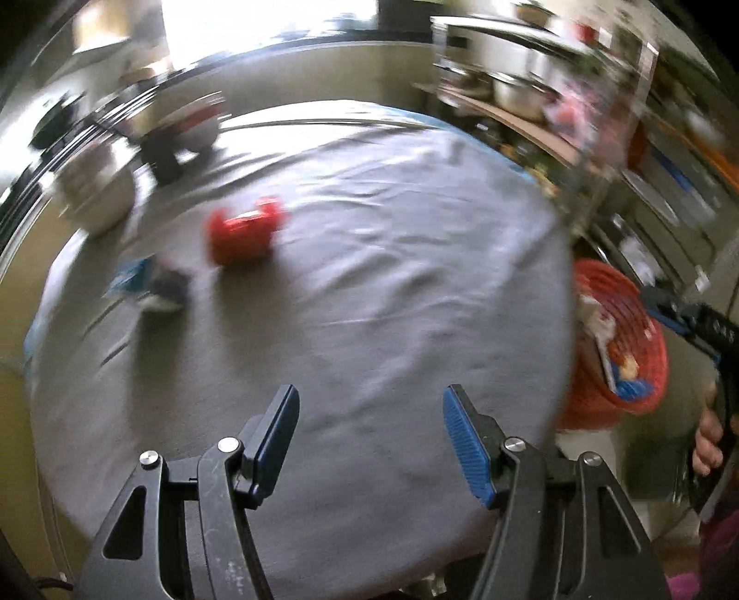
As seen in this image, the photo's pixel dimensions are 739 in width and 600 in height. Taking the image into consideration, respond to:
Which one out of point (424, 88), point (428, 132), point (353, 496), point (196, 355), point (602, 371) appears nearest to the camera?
point (353, 496)

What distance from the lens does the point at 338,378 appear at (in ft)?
0.653

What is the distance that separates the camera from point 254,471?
68mm

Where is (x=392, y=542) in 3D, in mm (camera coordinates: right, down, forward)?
(15, 144, 139)

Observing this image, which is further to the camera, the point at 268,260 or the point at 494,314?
the point at 268,260

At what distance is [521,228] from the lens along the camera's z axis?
0.913 ft

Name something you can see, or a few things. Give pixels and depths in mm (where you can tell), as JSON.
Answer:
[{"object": "kettle", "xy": [93, 199]}, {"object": "grey-clothed round table", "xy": [370, 300], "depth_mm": 234}, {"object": "red mesh basket", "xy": [647, 333]}]

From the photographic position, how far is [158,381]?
0.193 meters

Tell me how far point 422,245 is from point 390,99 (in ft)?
4.951

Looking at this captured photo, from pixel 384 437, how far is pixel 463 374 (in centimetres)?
7.4

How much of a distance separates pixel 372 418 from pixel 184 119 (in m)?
0.549

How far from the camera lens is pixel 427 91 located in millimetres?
1056

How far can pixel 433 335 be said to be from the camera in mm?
217

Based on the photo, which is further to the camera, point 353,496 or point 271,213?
point 271,213

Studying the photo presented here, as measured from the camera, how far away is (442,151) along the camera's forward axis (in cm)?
37.8

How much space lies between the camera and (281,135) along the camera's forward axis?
16.96 inches

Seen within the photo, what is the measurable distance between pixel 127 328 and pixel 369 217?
0.291m

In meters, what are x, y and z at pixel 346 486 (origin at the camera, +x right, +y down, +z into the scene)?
(-0.014, 0.109, 0.160)
